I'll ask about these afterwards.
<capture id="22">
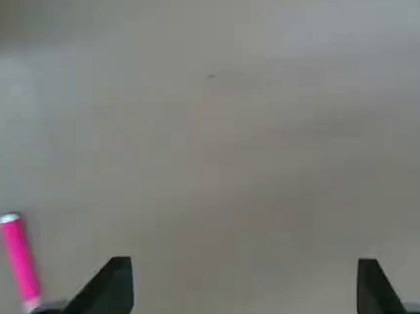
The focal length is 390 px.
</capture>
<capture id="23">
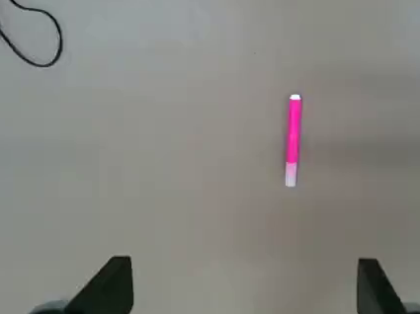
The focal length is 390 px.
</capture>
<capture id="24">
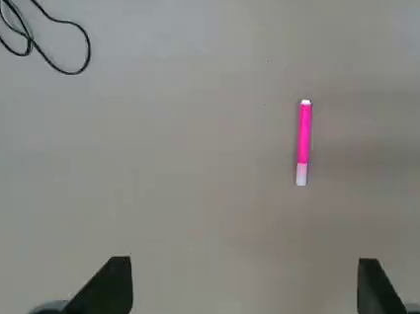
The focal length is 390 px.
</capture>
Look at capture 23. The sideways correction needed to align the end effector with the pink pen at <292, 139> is 0.037 meters right.
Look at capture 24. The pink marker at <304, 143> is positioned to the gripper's right.
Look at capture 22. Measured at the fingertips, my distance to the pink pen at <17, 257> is 0.369 meters.
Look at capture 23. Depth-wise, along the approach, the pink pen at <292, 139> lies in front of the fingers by 0.390 meters.
